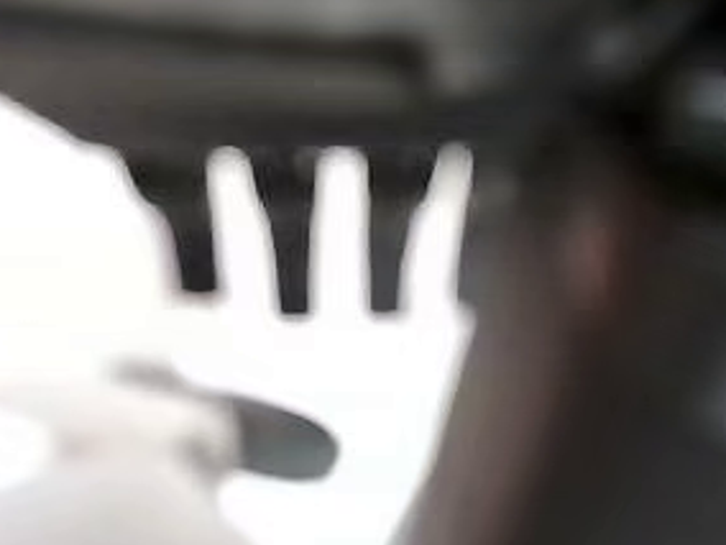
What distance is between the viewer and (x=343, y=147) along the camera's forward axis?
7.1cm

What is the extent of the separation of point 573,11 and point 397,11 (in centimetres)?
1.1

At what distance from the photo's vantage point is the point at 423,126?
6.6cm

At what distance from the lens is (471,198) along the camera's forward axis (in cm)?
8.0

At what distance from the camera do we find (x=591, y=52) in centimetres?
5.6

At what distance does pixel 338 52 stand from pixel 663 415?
0.110ft

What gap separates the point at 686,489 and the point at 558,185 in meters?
0.024

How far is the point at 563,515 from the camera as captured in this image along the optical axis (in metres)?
0.054

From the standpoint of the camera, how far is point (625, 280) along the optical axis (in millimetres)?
51

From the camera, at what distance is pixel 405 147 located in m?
0.071

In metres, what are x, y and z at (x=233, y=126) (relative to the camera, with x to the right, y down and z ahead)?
(-0.012, -0.013, 0.071)

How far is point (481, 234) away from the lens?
0.078 meters

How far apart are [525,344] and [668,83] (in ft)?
0.068

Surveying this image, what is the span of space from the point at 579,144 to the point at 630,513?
0.027 metres

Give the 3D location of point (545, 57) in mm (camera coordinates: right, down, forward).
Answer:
(13, -15, 56)

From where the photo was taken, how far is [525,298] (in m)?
0.059

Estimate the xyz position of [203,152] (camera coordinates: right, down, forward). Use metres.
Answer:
(-0.016, -0.012, 0.079)
